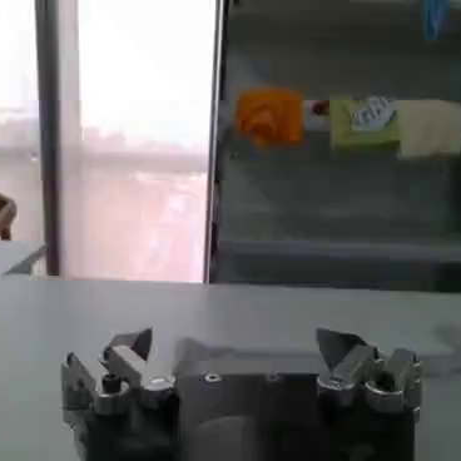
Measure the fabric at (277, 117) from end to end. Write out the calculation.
True span ~ 17.8 cm
Endpoints: (237, 117), (302, 117)
Span in pixels = 302 - 237 = 65 px
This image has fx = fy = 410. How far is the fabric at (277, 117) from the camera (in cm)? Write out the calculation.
Depth = focal length * true span / span in pixels = 410 * 17.8 / 65 = 112.3 cm
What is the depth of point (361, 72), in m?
1.483
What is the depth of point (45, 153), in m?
1.735
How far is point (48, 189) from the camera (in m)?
1.769
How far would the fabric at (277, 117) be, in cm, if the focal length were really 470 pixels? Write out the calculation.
Depth = focal length * true span / span in pixels = 470 * 17.8 / 65 = 128.7 cm
